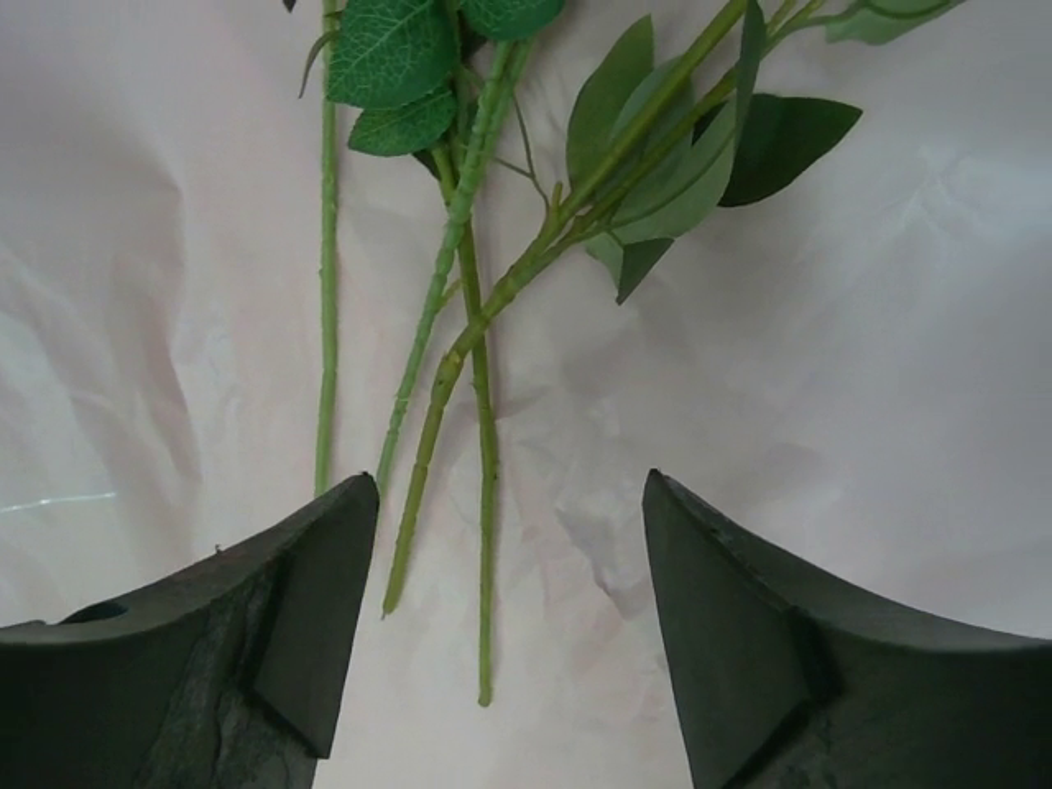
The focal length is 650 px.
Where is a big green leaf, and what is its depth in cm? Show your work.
Location: (396, 45)
Endpoints: (332, 54), (457, 54)
Size in pixels = 457 − 332 = 125 px
True size ≈ 3.4 cm
Distance from the camera = focal length × true size / size in pixels = 650 × 3.4 / 125 = 17.7 cm
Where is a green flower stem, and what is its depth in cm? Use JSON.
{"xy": [469, 262], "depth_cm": 21.4}
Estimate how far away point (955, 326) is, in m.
0.164
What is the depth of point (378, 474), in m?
0.264
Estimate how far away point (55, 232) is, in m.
0.255
